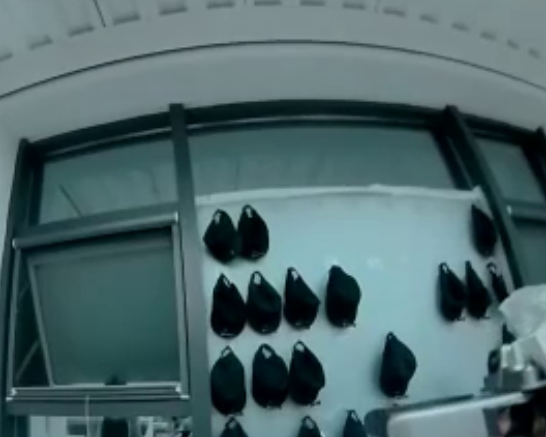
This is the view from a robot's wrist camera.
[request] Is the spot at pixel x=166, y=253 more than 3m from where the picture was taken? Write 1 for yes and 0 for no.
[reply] 0
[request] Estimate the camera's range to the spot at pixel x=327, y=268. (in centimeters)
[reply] 151.6cm
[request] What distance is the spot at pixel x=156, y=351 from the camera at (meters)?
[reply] 1.299m
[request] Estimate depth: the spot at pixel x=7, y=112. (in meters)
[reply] 1.368m
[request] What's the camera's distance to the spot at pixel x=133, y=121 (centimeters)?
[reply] 174.3cm
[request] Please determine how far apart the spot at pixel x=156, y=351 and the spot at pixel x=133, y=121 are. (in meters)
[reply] 1.301m
